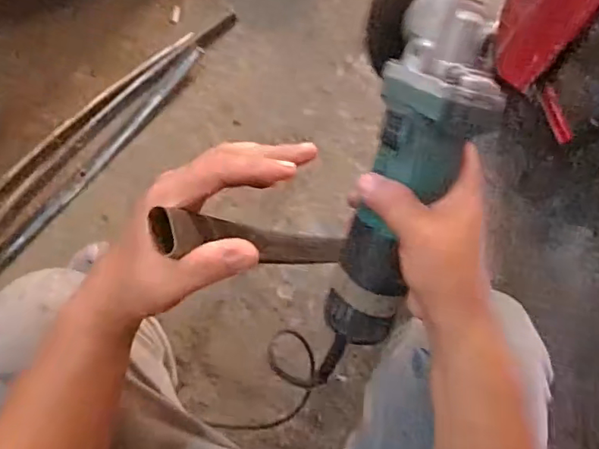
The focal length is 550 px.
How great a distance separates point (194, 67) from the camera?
1.102m

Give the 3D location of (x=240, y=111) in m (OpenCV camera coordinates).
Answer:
(-0.121, -0.234, 1.110)

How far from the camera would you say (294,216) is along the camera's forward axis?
3.470 feet

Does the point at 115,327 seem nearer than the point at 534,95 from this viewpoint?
Yes

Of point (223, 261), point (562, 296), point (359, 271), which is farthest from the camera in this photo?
point (562, 296)

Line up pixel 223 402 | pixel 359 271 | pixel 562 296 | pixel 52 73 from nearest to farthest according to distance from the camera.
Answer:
pixel 359 271
pixel 223 402
pixel 562 296
pixel 52 73

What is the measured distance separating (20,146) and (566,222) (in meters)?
1.171

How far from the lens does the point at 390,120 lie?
371mm

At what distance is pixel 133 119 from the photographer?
42.39 inches

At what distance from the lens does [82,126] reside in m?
1.047

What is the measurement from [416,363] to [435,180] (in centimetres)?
17.7

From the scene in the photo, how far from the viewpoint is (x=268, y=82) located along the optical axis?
3.628ft

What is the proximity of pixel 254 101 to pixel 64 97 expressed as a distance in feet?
1.443

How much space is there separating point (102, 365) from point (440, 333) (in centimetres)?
23.3

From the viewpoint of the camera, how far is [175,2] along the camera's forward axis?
3.810ft

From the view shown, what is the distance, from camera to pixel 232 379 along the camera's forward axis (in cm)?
96.2

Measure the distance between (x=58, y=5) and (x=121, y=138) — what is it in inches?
12.90

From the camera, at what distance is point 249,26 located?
3.743ft

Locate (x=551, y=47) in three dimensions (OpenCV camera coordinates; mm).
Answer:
(460, -324, 983)

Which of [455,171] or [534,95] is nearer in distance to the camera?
[455,171]

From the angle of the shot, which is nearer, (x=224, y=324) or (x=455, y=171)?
(x=455, y=171)

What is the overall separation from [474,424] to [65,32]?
1127 mm

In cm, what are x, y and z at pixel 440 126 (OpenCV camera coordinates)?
(9.2, -6.4, 35.1)
